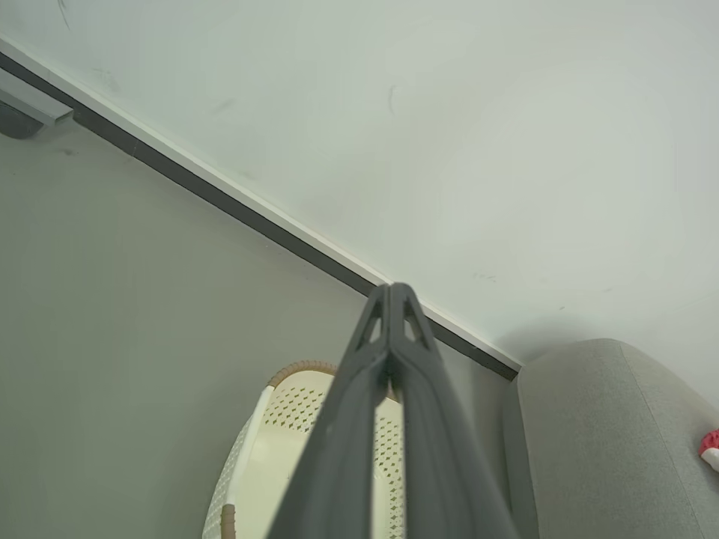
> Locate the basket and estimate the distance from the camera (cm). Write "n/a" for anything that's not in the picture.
(x=265, y=456), 52 cm
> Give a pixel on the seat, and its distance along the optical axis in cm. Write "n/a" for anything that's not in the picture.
(x=602, y=433), 57 cm
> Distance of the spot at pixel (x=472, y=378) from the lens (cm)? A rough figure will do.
The distance from the camera to the spot at pixel (x=472, y=378) is 88 cm.
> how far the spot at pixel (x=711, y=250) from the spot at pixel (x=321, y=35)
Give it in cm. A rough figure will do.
The Euclidean distance from the spot at pixel (x=711, y=250) to the spot at pixel (x=321, y=35) measures 83 cm.
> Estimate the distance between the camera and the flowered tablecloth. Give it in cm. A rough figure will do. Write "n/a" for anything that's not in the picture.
n/a
